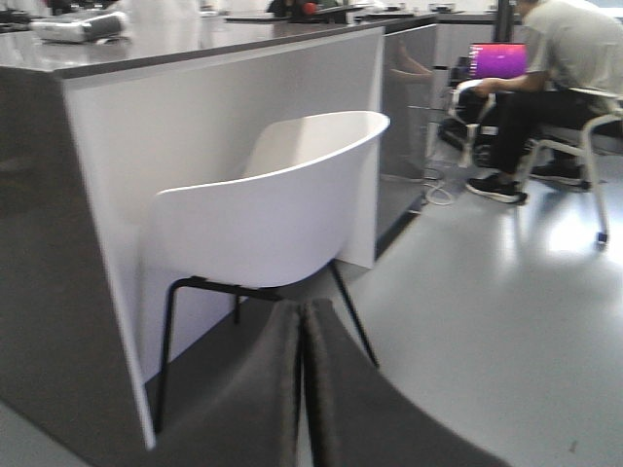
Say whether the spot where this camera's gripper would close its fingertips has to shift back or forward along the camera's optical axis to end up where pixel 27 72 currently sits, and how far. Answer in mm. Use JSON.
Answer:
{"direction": "forward", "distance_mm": 563}

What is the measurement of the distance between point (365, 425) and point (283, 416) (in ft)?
0.038

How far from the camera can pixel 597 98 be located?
2109 millimetres

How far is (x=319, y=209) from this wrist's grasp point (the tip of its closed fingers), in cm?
78.2

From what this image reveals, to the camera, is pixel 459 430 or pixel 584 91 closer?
pixel 459 430

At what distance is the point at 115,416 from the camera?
979mm

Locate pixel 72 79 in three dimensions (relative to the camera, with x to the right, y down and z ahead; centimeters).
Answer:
(-31.5, -18.5, 67.5)

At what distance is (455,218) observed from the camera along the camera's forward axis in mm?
2363

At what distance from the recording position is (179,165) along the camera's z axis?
1.037m

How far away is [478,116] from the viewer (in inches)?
119.70

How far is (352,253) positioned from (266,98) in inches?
33.90

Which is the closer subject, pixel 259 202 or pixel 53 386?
pixel 259 202

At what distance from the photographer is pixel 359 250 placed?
1962mm

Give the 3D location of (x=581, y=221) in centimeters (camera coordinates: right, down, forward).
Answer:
(134.4, 4.2, 231.1)

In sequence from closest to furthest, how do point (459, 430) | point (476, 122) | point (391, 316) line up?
1. point (459, 430)
2. point (391, 316)
3. point (476, 122)

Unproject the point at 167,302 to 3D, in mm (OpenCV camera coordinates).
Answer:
(-301, 206, 1109)

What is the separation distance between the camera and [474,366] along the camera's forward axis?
142.8 cm

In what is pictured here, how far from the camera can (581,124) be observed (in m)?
2.204

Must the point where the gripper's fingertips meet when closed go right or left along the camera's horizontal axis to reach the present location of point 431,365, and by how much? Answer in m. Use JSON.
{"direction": "right", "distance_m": 0.391}

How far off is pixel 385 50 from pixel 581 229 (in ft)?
4.366

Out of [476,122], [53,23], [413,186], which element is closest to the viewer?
[53,23]

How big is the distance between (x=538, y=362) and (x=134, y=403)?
1145 millimetres

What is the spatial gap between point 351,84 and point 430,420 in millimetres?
1632

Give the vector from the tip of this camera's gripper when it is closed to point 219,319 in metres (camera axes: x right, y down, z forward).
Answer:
(-0.267, 0.329, 1.492)

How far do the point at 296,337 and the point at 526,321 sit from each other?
1733 mm

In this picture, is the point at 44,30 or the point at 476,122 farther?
the point at 476,122

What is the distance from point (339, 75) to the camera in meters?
1.581
